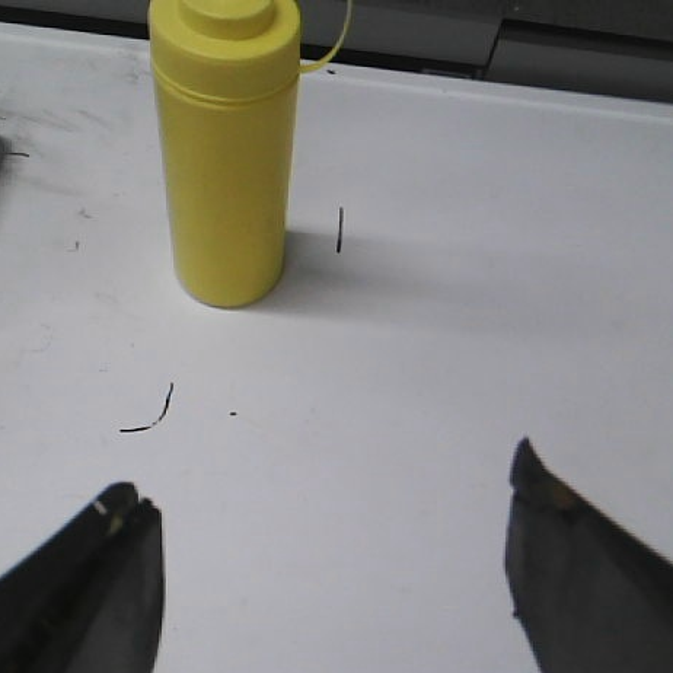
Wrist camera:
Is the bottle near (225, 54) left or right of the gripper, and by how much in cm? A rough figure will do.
4 cm left
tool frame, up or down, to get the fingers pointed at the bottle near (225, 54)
up
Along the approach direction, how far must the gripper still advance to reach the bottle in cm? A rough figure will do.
19 cm
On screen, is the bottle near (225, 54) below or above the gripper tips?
above
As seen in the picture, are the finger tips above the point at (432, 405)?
no
